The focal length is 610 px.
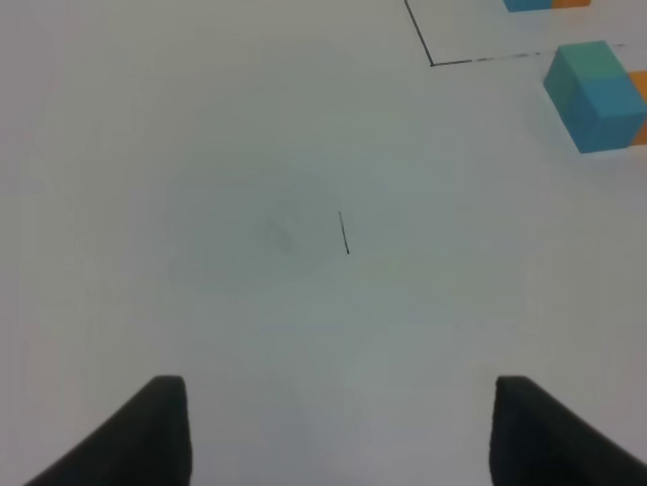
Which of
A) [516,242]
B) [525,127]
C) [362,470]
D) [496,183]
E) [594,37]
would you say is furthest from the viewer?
[594,37]

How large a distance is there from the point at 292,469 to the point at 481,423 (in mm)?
105

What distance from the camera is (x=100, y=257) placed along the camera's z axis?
1.282 feet

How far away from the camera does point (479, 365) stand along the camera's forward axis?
1.167ft

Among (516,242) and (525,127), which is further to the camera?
(525,127)

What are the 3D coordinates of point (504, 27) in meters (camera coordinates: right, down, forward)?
(0.153, -0.177, 0.519)

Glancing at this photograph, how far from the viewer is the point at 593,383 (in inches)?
13.79

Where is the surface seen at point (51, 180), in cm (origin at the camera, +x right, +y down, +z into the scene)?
(-18.5, -4.0, 42.3)

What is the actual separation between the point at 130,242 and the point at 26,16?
254 millimetres

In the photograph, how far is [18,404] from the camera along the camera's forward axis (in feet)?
1.11

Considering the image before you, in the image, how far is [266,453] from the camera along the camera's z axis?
0.33 m

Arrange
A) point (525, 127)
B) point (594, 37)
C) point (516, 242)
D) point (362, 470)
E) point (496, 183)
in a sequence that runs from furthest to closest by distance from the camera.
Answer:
point (594, 37) → point (525, 127) → point (496, 183) → point (516, 242) → point (362, 470)

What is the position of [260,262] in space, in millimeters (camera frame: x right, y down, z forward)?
(-39, 15, 391)

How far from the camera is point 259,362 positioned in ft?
1.16

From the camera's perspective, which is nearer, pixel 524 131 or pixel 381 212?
pixel 381 212

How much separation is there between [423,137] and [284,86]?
0.376 feet

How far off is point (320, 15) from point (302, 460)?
0.36 meters

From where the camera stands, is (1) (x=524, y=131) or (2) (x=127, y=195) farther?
(1) (x=524, y=131)

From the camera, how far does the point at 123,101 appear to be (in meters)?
0.47

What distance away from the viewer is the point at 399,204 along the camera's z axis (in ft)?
1.37

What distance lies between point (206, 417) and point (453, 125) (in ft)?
0.89

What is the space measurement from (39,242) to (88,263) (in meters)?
0.04

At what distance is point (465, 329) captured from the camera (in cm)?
36.7
